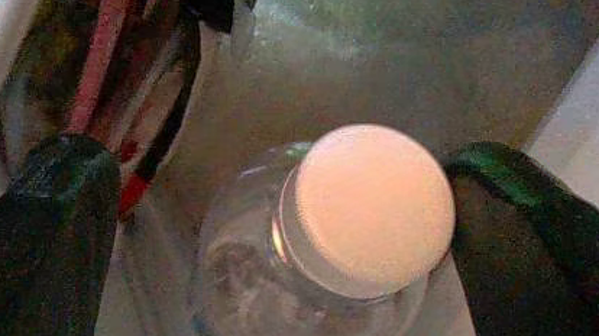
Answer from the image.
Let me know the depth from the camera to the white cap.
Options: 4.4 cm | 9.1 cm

9.1 cm

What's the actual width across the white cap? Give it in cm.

2.8 cm

